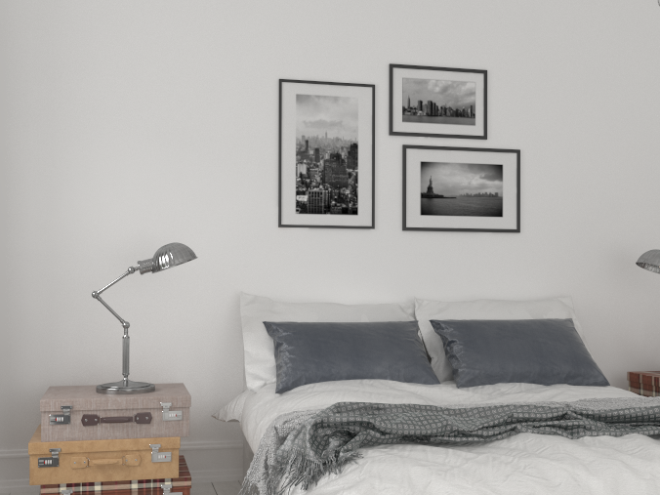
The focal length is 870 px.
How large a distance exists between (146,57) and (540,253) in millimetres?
2487

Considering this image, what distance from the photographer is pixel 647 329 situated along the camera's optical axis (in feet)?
17.2

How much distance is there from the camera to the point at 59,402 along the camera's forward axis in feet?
12.3

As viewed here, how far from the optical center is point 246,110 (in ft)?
15.5

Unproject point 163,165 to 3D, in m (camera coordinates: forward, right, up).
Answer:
(4.61, -0.88, 0.43)

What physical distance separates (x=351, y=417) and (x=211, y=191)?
215 centimetres

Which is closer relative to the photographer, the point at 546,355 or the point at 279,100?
the point at 546,355

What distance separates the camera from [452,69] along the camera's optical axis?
16.4 feet

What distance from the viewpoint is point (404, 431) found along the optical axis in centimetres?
286

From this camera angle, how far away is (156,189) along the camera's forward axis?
15.1 feet

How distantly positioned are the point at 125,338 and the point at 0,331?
0.79 meters

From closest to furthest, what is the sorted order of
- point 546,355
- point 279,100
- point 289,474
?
point 289,474, point 546,355, point 279,100

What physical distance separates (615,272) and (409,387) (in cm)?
185

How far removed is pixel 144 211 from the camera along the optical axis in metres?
4.58

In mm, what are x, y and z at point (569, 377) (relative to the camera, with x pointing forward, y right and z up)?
(4357, 1214, -658)

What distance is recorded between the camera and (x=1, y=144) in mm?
4422

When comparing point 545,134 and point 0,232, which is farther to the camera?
point 545,134

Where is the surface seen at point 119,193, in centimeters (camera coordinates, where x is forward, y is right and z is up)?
(455, -110, 28)

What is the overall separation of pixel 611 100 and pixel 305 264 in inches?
84.2

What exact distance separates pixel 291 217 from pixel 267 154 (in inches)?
14.3

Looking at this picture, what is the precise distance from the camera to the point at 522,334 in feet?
14.6

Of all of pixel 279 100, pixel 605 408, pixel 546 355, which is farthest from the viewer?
pixel 279 100
